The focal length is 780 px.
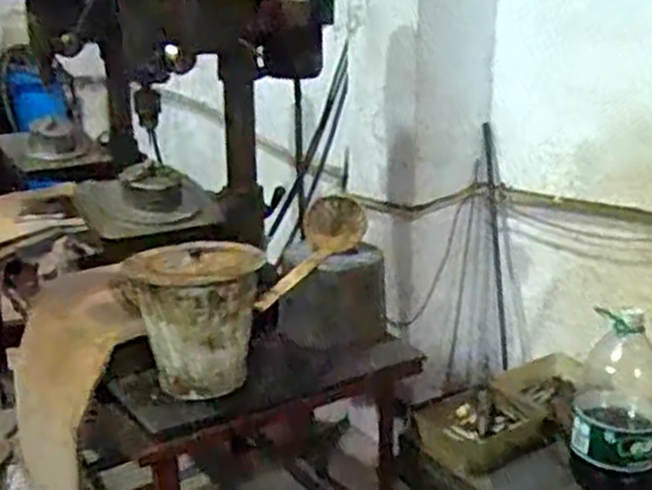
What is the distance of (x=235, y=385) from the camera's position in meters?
1.521

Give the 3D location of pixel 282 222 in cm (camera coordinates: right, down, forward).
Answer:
(-16.4, -8.3, 298.3)

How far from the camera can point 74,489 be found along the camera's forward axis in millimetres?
2293

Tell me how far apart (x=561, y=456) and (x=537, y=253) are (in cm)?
69.8

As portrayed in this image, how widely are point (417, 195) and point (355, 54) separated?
1.536ft

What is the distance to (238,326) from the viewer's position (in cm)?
145.5

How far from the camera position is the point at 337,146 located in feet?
8.522

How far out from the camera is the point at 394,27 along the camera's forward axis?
2147 mm

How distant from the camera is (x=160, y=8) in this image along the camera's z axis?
183.3cm

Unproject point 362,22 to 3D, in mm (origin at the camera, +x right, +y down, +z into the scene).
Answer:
(104, -627, 2197)

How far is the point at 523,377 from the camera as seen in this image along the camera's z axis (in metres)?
1.854

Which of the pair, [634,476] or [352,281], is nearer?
[634,476]

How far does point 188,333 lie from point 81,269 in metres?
0.718

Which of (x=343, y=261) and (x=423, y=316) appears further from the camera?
(x=423, y=316)

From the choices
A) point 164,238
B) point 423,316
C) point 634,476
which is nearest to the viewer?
point 634,476

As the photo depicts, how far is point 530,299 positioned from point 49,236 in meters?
1.322

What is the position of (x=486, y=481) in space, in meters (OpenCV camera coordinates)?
(0.339, 0.498, 1.645)

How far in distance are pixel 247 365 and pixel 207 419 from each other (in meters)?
0.121

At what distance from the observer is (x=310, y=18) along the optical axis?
1.815 meters

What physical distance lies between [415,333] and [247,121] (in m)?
0.783

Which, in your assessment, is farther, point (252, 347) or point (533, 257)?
point (533, 257)

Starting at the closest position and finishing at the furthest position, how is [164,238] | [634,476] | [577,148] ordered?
1. [634,476]
2. [164,238]
3. [577,148]

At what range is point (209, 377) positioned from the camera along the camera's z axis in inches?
59.85
